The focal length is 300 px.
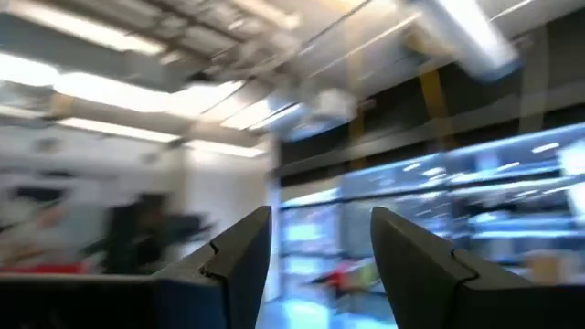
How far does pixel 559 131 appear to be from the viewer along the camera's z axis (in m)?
2.665

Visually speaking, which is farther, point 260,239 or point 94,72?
point 94,72

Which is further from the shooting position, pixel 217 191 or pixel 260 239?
pixel 217 191

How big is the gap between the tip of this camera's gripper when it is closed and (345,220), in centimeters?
402.3

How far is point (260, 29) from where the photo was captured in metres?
2.496

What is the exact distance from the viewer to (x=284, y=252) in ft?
14.643

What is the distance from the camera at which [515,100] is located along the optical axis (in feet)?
9.021

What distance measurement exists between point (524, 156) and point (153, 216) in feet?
12.430

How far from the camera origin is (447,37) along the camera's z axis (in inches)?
80.70

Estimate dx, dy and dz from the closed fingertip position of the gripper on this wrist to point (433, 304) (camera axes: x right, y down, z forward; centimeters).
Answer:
(2.1, 1.2, -4.3)

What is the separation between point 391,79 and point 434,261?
3.608m

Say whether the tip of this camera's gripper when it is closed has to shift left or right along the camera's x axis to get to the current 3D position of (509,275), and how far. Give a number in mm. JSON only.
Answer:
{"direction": "right", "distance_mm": 34}

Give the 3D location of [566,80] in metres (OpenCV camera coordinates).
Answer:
(2.295, -0.735, 2.476)

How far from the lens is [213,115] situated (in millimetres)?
3889

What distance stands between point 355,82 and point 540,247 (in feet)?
7.955

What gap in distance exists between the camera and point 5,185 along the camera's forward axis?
2.937 metres

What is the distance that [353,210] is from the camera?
13.020ft

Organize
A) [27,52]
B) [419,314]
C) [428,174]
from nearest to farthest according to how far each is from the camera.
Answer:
[419,314]
[27,52]
[428,174]

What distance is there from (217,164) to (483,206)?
10.770ft

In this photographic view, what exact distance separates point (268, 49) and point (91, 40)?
1.555 metres

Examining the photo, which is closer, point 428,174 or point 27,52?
point 27,52

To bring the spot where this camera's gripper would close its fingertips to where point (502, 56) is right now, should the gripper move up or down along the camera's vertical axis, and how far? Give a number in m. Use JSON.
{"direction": "up", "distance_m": 0.886}

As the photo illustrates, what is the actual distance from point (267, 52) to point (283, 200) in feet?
8.053

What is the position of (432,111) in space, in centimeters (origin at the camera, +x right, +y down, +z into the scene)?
(154.0, -62.4, 329.1)

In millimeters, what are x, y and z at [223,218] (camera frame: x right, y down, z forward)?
(-1002, 716, 4134)

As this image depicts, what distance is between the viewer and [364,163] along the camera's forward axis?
390.9 cm

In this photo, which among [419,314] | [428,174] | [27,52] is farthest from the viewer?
[428,174]
